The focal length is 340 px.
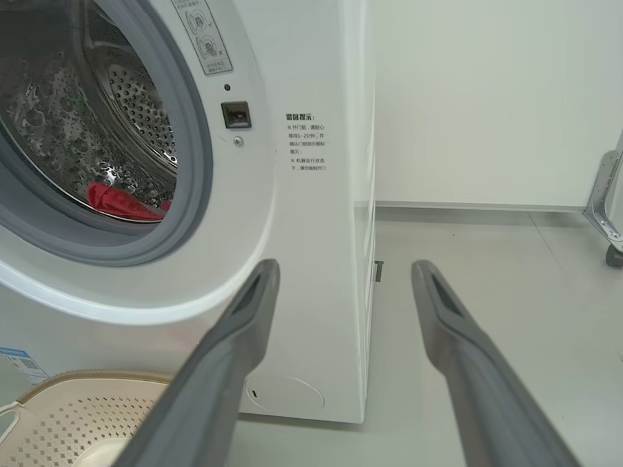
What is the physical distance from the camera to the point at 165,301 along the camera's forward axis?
403mm

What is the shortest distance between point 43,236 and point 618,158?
107.2 cm

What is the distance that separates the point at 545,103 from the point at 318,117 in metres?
0.707

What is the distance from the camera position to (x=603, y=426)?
0.446 meters

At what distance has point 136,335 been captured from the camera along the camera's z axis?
42.4cm

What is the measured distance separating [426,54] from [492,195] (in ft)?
1.277

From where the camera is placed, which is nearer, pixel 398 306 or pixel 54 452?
pixel 54 452

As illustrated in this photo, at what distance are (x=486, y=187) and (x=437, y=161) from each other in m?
0.146

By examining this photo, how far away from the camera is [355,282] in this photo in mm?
321

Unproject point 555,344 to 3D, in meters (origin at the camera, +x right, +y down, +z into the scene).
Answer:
(0.434, 0.198, 0.569)

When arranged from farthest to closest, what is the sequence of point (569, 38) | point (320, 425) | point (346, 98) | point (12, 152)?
point (569, 38), point (320, 425), point (12, 152), point (346, 98)

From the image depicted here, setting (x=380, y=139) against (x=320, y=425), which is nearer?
(x=320, y=425)

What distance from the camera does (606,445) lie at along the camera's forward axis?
42.5 centimetres

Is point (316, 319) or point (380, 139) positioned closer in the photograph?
point (316, 319)

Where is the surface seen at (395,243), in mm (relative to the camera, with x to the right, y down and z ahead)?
(219, 26, 869)

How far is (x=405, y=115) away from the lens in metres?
0.782

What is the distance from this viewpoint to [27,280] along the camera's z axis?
1.399 feet

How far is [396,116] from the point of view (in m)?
0.788

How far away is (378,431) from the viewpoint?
18.78 inches

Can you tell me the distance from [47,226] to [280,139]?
31.6 cm

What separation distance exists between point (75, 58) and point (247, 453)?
67.7 cm

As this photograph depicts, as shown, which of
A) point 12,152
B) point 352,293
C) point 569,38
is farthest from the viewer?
point 569,38

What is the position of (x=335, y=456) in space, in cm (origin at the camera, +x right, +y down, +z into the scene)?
(3.4, 30.5, 45.5)
